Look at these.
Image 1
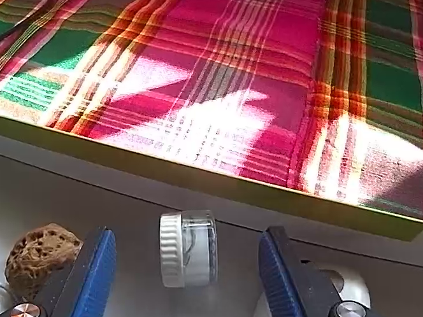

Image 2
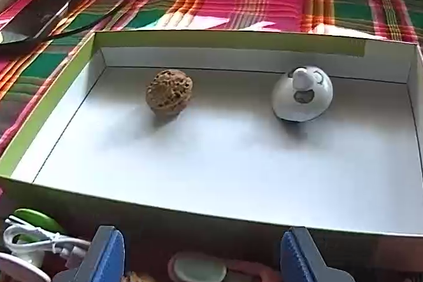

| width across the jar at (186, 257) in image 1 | 2 cm |
